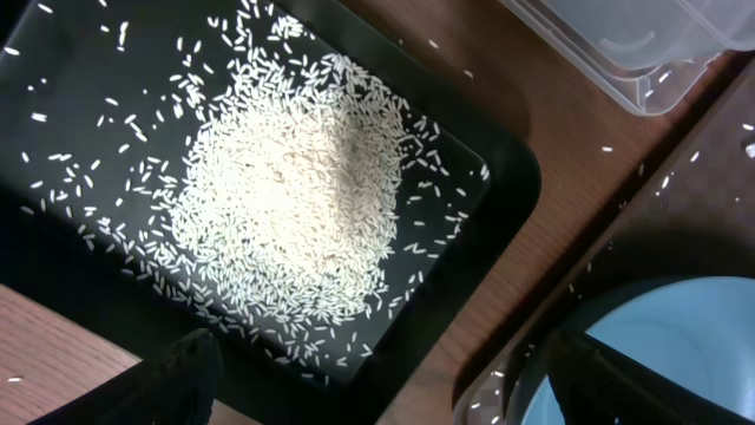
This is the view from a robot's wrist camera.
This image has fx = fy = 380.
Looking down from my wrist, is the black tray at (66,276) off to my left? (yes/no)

Yes.

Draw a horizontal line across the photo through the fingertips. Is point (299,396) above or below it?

Below.

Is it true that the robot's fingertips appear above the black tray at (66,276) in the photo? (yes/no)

No.

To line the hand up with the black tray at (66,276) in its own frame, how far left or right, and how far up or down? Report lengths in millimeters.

Left: 160 millimetres; down: 42 millimetres.

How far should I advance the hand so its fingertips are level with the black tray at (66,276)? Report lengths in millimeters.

88 millimetres.

